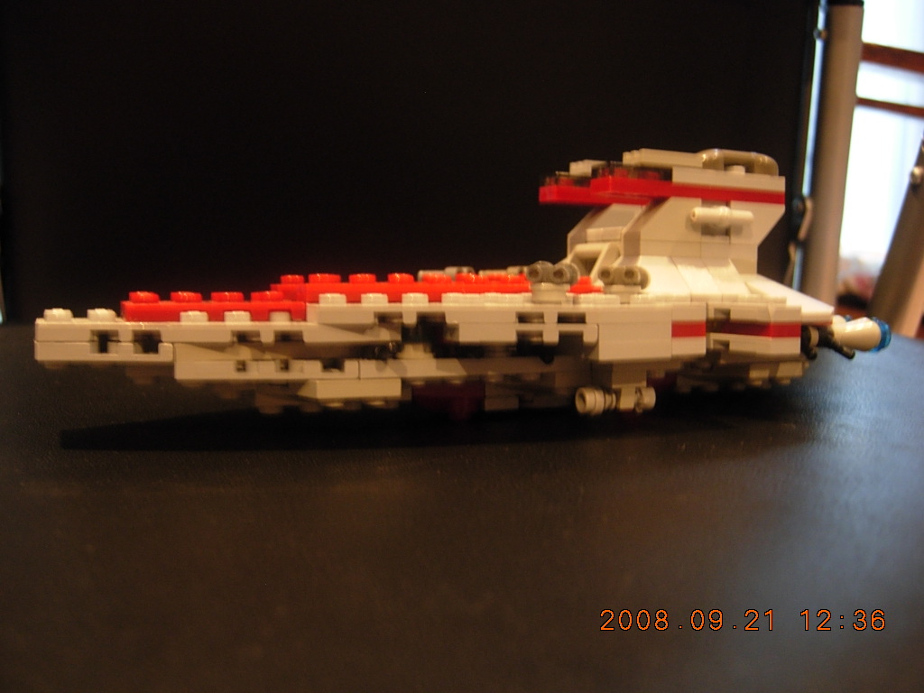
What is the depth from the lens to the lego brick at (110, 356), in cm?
17.4
